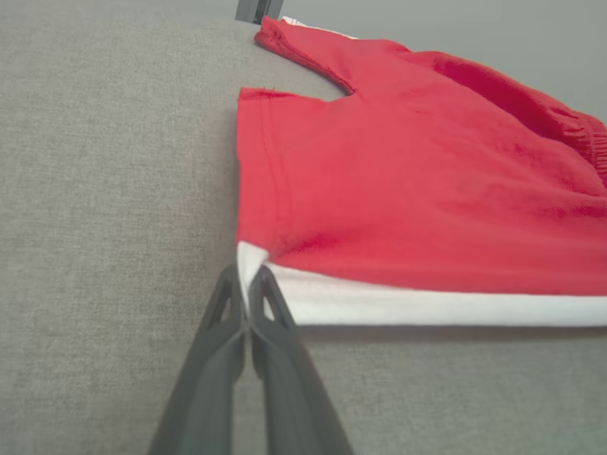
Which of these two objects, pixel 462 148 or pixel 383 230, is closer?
pixel 383 230

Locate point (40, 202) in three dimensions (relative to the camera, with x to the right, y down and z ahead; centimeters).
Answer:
(-10.4, -1.1, 12.7)

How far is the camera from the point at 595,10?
0.67m

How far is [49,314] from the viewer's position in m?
0.10

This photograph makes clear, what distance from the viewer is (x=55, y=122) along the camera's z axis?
0.15 metres

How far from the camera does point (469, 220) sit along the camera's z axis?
0.663ft

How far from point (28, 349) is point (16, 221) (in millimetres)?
51

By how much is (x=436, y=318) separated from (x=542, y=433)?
0.07 m

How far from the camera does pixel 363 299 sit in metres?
0.15

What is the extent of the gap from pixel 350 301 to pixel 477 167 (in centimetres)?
14.2

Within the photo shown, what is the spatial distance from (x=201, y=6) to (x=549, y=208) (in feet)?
1.72

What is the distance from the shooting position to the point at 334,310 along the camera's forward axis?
0.14 metres

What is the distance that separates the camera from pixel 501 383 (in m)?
0.16

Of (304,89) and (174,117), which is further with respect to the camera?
(304,89)

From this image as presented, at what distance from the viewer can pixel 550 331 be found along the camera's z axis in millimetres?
194

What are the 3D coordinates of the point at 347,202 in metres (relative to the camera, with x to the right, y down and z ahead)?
(0.020, -0.012, 0.170)

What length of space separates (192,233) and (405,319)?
9.7 cm

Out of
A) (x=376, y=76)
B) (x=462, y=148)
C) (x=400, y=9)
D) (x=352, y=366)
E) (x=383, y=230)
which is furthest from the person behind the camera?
(x=400, y=9)

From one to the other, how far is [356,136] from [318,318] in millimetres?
110

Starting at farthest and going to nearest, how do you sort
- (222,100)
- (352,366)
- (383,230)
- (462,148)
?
1. (462,148)
2. (222,100)
3. (383,230)
4. (352,366)

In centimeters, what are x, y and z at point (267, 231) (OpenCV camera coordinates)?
(-1.4, 0.1, 13.8)

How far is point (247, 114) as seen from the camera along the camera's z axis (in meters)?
0.19
